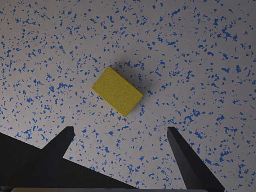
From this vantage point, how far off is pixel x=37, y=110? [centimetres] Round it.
It's 37 centimetres away.
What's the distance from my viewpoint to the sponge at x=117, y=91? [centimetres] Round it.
Close to 31 centimetres.
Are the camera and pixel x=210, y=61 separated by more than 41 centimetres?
no
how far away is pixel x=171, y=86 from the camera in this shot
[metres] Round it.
Looks like 0.32 metres.
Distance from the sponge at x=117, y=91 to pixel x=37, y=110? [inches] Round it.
I'd say 10 inches.
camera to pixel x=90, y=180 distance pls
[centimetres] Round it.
Approximately 131 centimetres.
